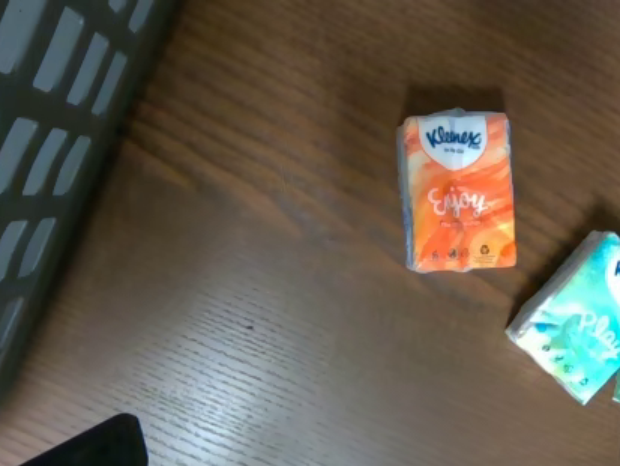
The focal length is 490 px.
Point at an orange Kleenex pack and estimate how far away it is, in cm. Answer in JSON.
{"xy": [455, 142], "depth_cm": 23.0}
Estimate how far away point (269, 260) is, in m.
0.256
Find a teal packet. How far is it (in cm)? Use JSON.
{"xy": [605, 299], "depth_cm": 23.8}
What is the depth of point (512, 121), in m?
0.259
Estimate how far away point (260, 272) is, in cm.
25.6
